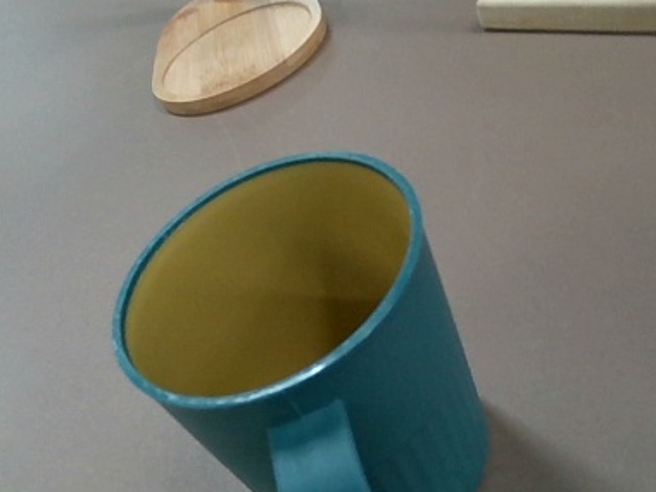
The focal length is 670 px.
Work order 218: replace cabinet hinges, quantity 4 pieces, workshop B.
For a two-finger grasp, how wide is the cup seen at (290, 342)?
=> About 70 mm.
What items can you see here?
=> A teal mug with a yellowish inside, a light wooden coaster or tray, and part of a pale, straight-edged object.
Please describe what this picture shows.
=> A teal mug with a mustard-yellow inside is on a plain grey-brown surface, with a shallow wooden piece and the edge of a pale object behind it.
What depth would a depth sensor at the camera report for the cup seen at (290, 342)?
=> About 227 mm.
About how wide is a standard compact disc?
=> A standard compact disc is about 12 centimetres across.
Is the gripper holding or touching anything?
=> No gripper fingers are visible, so nothing can be seen being held or touched.
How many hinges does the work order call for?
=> 4 pieces
